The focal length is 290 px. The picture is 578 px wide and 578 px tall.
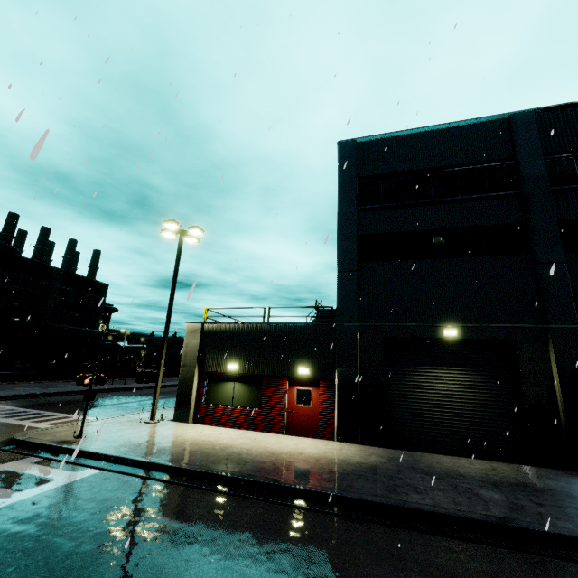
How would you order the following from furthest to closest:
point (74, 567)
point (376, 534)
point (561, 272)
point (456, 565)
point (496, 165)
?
point (496, 165) > point (561, 272) > point (376, 534) > point (456, 565) > point (74, 567)

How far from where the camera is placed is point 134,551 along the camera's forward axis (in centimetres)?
493

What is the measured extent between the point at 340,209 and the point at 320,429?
10.5 meters

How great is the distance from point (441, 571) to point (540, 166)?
1523 cm

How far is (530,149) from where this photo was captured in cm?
1290

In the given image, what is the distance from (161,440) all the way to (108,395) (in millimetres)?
18092

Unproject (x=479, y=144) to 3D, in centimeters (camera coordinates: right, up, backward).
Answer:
(910, 694, -1384)

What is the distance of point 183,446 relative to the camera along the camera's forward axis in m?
10.2

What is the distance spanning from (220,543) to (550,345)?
41.5ft

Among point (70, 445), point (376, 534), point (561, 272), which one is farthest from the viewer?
point (561, 272)

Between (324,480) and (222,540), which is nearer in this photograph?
(222,540)

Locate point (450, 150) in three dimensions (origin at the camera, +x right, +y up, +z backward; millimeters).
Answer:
(7897, 6791, -14156)

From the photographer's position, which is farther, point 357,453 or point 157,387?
point 157,387

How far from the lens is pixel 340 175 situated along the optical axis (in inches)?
600

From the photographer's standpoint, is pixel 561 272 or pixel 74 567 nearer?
pixel 74 567

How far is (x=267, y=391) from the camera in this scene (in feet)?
44.4

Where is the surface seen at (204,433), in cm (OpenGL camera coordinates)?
(-354, -608, -1212)

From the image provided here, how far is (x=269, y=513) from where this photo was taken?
21.1 ft

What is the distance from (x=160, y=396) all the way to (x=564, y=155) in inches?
1238

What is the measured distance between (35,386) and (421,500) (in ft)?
118

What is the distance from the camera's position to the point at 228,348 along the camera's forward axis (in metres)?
14.7

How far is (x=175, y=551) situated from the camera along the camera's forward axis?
498 centimetres

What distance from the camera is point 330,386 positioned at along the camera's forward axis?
1282cm
